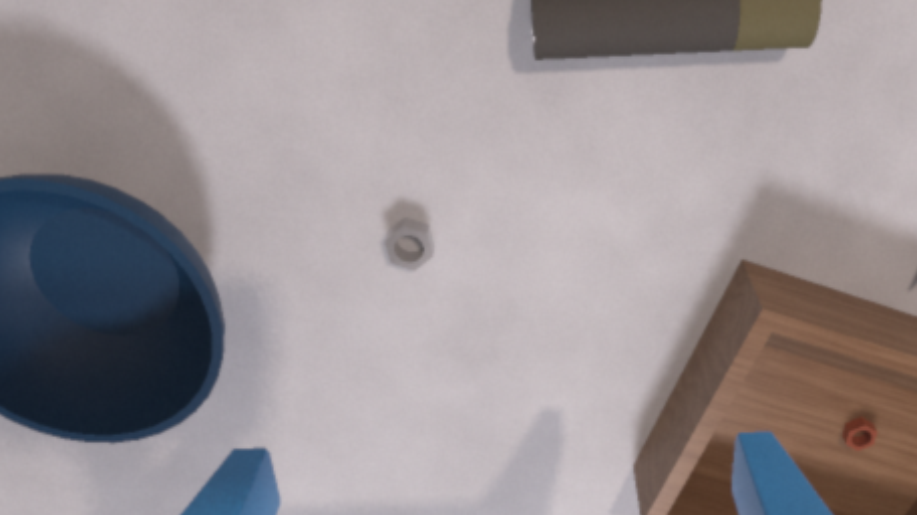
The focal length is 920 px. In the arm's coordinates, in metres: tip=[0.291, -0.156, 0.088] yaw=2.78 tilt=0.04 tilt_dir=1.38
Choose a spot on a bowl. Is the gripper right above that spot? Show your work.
Bowl: pixel (65, 306)
Spot straight below the gripper: (511, 209)
Gap right in the image: about -0.138 m
Gap up in the image: about -0.025 m
Image right, in the arm's axes = (cos(yaw), sin(yaw)) = (cos(2.78), sin(2.78)) = (-0.935, 0.354)
Image up, in the arm's axes = (-sin(yaw), cos(yaw)) = (-0.354, -0.935)
Move = gap right * image right + gap up * image up = -0.138 * (-0.935, 0.354) + (-0.025) * (-0.354, -0.935) = (0.138, -0.025) m
New position = tip + move = (0.291, -0.156) + (0.138, -0.025) = (0.429, -0.181) m
Length of the move = sqrt(0.138^2 + (-0.025)^2) = 0.140 m
Lined up (within 0.02 m)? 0.140 >= 0.02, so no
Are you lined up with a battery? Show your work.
Battery: pixel (674, 9)
Spot straight below the gripper: (511, 209)
Gap right in the image: about 0.042 m
Gap up in the image: about 0.060 m
Image right, in the arm's axes = (cos(yaw), sin(yaw)) = (cos(2.78), sin(2.78)) = (-0.935, 0.354)
Image up, in the arm's axes = (-sin(yaw), cos(yaw)) = (-0.354, -0.935)
Move = gap right * image right + gap up * image up = 0.042 * (-0.935, 0.354) + 0.060 * (-0.354, -0.935) = (-0.061, -0.041) m
New position = tip + move = (0.291, -0.156) + (-0.061, -0.041) = (0.230, -0.197) m
Length of the move = sqrt((-0.061)^2 + (-0.041)^2) = 0.073 m
Lined up (within 0.02 m)? 0.073 >= 0.02, so no
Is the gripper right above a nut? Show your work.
Nut: pixel (405, 256)
Spot straight below the gripper: (511, 209)
Gap right in the image: about -0.033 m
Gap up in the image: about -0.012 m
Image right, in the arm's axes = (cos(yaw), sin(yaw)) = (cos(2.78), sin(2.78)) = (-0.935, 0.354)
Image up, in the arm's axes = (-sin(yaw), cos(yaw)) = (-0.354, -0.935)
Move = gap right * image right + gap up * image up = -0.033 * (-0.935, 0.354) + (-0.012) * (-0.354, -0.935) = (0.035, 0.000) m
New position = tip + move = (0.291, -0.156) + (0.035, 0.000) = (0.326, -0.156) m
Length of the move = sqrt(0.035^2 + 0.000^2) = 0.035 m
Lined up (within 0.02 m)? 0.035 >= 0.02, so no
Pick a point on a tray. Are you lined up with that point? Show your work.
Tray: pixel (809, 401)
Spot straight below the gripper: (511, 209)
Gap right in the image: about 0.096 m
Gap up in the image: about -0.073 m
Image right, in the arm's axes = (cos(yaw), sin(yaw)) = (cos(2.78), sin(2.78)) = (-0.935, 0.354)
Image up, in the arm's axes = (-sin(yaw), cos(yaw)) = (-0.354, -0.935)
Move = gap right * image right + gap up * image up = 0.096 * (-0.935, 0.354) + (-0.073) * (-0.354, -0.935) = (-0.064, 0.102) m
New position = tip + move = (0.291, -0.156) + (-0.064, 0.102) = (0.227, -0.054) m
Length of the move = sqrt((-0.064)^2 + 0.102^2) = 0.120 m
Lined up (within 0.02 m)? 0.120 >= 0.02, so no
